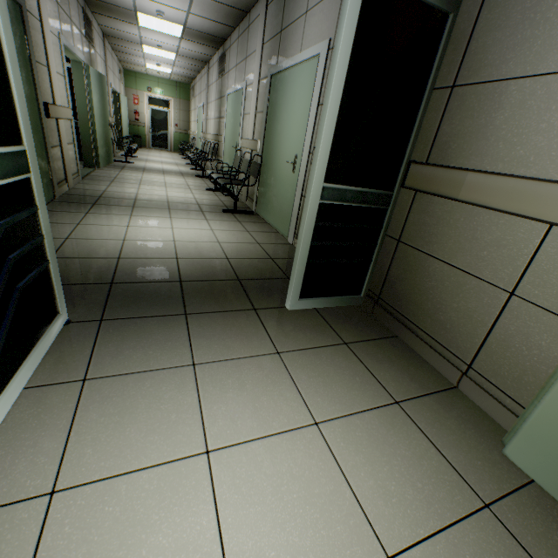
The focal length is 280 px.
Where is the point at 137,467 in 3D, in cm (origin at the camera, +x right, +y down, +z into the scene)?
(-52, 69, 103)

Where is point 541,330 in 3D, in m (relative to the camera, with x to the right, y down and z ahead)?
(1.24, 0.25, 1.32)

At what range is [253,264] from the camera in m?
2.91

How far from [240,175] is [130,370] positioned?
17.7ft

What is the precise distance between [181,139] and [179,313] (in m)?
16.0

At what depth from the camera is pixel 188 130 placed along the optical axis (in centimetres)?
1509

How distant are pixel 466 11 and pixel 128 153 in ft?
30.7

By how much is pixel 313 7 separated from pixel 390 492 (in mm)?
4378

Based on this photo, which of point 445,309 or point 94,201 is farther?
point 94,201

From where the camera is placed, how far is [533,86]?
1326mm

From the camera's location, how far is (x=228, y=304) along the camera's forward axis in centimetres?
213

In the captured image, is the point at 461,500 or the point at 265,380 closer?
the point at 461,500

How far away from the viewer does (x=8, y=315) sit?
1.13m

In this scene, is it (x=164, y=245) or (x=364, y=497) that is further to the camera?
(x=164, y=245)

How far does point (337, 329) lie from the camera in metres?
2.06

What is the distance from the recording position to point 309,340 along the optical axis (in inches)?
74.1

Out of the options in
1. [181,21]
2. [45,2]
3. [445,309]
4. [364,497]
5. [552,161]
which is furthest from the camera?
[181,21]

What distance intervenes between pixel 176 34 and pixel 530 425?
9710mm

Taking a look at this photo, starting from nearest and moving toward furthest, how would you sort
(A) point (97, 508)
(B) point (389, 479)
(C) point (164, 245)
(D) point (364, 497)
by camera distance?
(A) point (97, 508) → (D) point (364, 497) → (B) point (389, 479) → (C) point (164, 245)

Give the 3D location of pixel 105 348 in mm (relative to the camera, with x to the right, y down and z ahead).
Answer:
(-955, 381, 1532)

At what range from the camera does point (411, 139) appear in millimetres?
1922

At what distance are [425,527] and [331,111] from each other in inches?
78.1

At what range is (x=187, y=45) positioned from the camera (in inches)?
309
